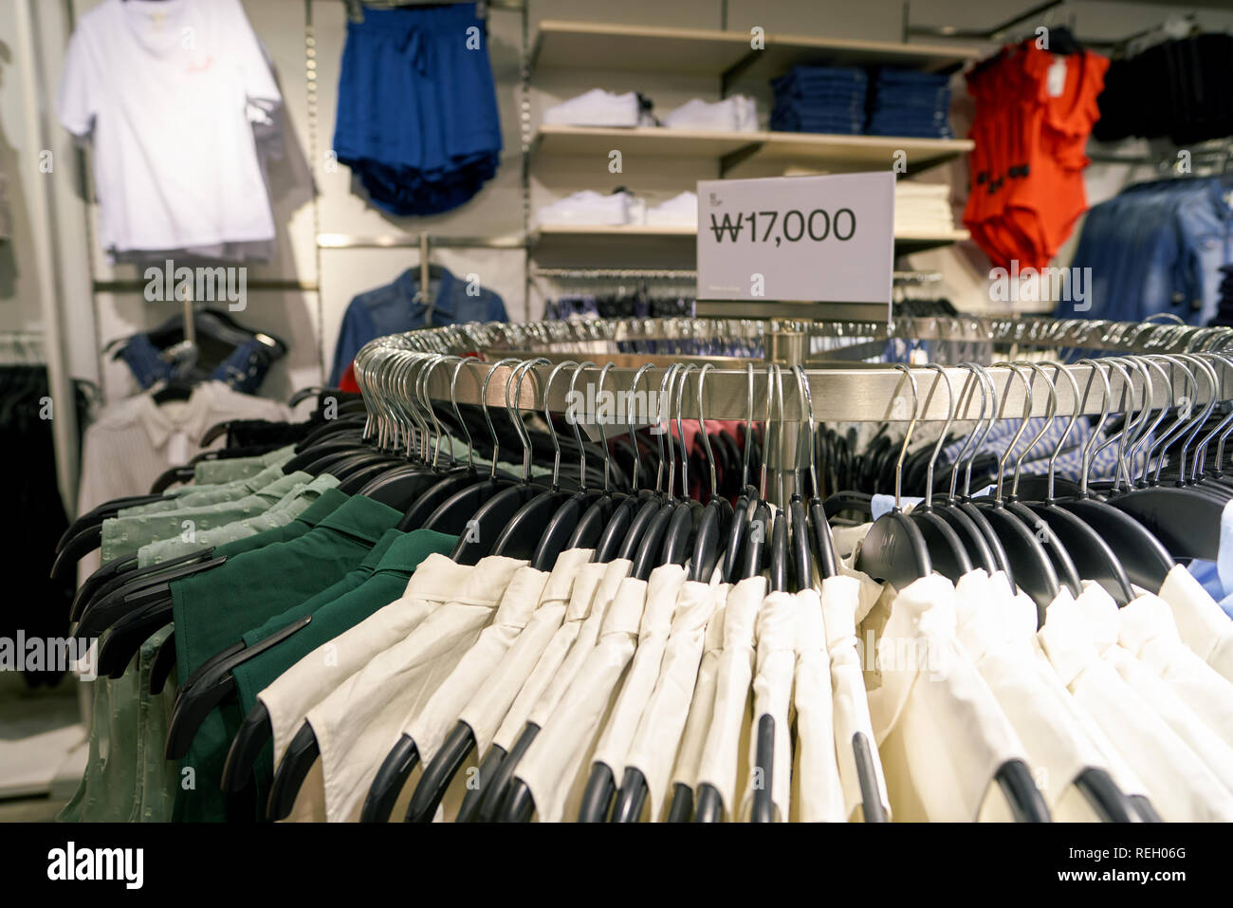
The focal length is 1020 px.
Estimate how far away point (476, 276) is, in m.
3.040
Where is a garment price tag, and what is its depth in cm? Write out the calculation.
Pixel: (797, 239)
Edge pixels: (698, 242), (892, 234)
Span in the image = √((892 − 698)² + (242 − 234)²) = 194 px
Physical span ≈ 21.6 cm
Depth = focal length × physical span ÷ span in the image = 1020 × 21.6 ÷ 194 = 113.6 cm
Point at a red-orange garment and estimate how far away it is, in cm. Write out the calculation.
Pixel: (1058, 144)
Edge pixels: (1040, 266), (1068, 56)
Span in the image = √((1068 − 1040)² + (266 − 56)²) = 212 px
Physical span ≈ 62.0 cm
Depth = focal length × physical span ÷ span in the image = 1020 × 62.0 ÷ 212 = 298.3 cm
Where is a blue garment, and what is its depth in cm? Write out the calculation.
Pixel: (411, 310)
Edge pixels: (340, 332), (496, 295)
Span in the image = √((496 − 340)² + (332 − 295)²) = 160 px
Physical span ≈ 44.4 cm
Depth = focal length × physical span ÷ span in the image = 1020 × 44.4 ÷ 160 = 283.1 cm
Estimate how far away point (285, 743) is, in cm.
72.8
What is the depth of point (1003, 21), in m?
3.290
